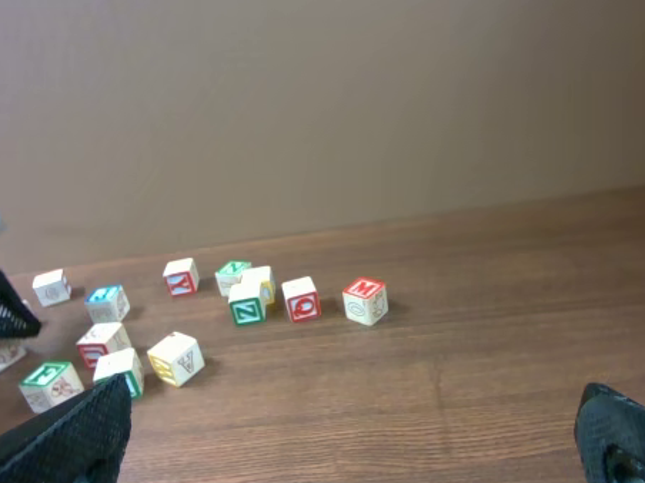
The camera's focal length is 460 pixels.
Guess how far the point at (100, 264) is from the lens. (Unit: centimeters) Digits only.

66.5

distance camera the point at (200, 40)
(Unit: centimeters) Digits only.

54.3

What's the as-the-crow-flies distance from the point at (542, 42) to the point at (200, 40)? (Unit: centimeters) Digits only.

40.6

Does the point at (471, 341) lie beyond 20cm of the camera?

Yes.

